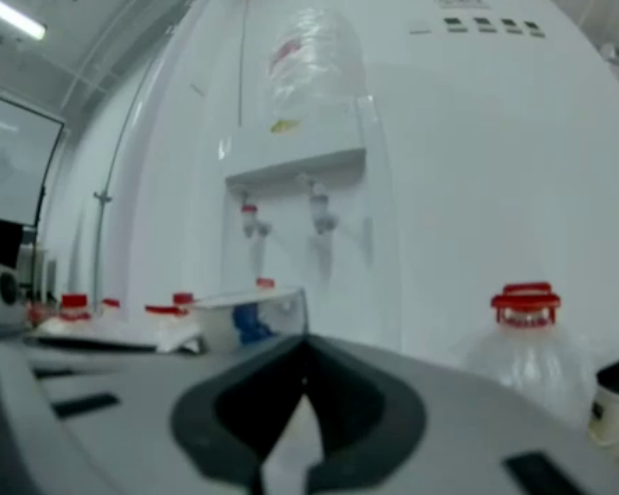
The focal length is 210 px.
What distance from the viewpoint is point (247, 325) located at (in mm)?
101

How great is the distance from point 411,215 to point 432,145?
0.663ft

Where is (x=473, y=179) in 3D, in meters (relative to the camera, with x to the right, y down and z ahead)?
(0.406, -0.163, 0.431)

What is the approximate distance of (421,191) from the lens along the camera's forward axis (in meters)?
0.47

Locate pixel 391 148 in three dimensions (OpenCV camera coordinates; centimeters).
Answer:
(21.8, -26.0, 50.6)

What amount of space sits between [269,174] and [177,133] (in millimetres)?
678

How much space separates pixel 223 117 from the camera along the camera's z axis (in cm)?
73.1

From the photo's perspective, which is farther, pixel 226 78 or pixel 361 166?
pixel 226 78

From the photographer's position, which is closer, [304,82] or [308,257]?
[308,257]

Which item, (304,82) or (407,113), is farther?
(407,113)

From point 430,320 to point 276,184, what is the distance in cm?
43.6

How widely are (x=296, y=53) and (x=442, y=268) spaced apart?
58.4cm

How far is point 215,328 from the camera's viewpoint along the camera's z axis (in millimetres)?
98

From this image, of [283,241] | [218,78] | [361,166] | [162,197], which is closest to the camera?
[361,166]

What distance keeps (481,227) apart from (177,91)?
3.815ft

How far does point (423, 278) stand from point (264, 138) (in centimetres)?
43.9

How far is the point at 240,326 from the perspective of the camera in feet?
0.33

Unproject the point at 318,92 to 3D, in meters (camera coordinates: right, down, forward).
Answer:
(0.019, -0.296, 0.345)

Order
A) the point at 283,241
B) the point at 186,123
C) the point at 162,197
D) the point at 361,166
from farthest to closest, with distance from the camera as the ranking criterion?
the point at 186,123, the point at 162,197, the point at 283,241, the point at 361,166

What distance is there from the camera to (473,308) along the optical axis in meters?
0.40

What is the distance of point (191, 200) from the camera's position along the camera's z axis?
728 millimetres

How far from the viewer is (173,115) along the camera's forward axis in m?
0.66

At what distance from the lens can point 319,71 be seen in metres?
0.34
